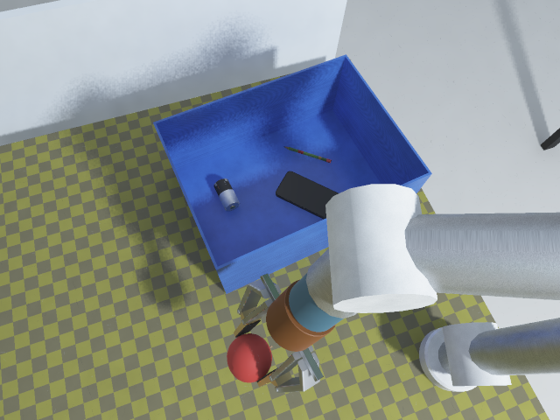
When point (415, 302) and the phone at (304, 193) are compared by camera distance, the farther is the phone at (304, 193).
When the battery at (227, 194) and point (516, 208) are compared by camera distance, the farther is point (516, 208).
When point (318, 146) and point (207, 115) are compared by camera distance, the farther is point (318, 146).
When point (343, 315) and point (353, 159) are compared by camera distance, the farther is point (353, 159).
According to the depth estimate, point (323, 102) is 89.0 cm from the camera.
